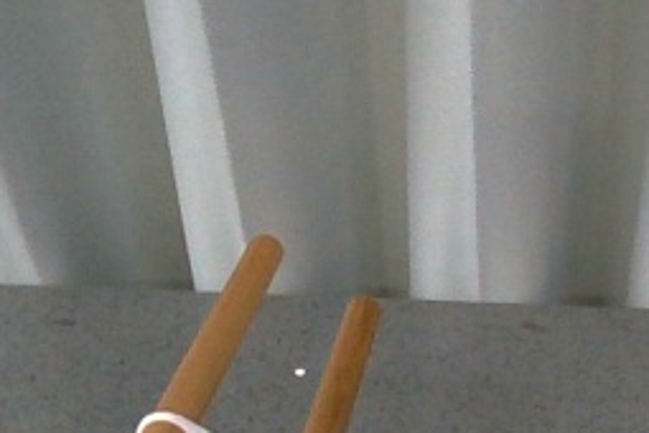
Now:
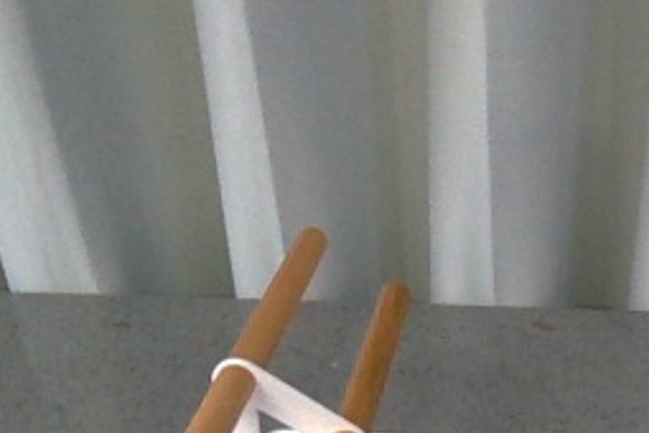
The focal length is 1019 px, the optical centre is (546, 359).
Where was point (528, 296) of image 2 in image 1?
[517, 288]
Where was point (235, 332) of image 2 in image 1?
[188, 335]
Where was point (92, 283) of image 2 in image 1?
[34, 273]
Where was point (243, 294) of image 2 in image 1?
[202, 286]
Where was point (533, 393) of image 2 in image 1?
[521, 407]
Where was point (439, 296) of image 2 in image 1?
[418, 289]
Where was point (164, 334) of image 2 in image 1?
[112, 335]
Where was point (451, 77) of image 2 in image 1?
[431, 50]
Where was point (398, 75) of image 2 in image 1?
[372, 45]
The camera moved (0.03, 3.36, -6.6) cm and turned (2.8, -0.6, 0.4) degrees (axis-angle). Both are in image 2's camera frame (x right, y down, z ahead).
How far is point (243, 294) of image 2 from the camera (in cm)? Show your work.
Match in image 1: (202, 286)
Lens distortion: small
With the camera's turn undone = (202, 286) rotated by (-2.8, 0.6, -0.4) degrees = (214, 338)
Parallax in y = 338 - 294 = 44 px
Pixels from centre = 338 - 359 = -21 px
Depth = (focal length · move down - pixels from centre · move ahead) / parallax = (1019 · 3.36 - (-21) · (-6.6)) / 44 = (3423.84 - 138.6) / 44 = 3285.24 / 44 = 74.7 cm
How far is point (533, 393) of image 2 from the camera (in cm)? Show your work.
Match in image 1: (521, 407)
Lens distortion: small
With the camera's turn undone = (521, 407) rotated by (-2.8, 0.6, -0.4) degrees = (532, 457)
Parallax in y = 457 - 393 = 64 px
Pixels from centre = 457 - 359 = 98 px
Depth = (focal length · move down - pixels from centre · move ahead) / parallax = (1019 · 3.36 - 98 · (-6.6)) / 64 = (3423.84 - (-646.8)) / 64 = 4070.64 / 64 = 63.6 cm
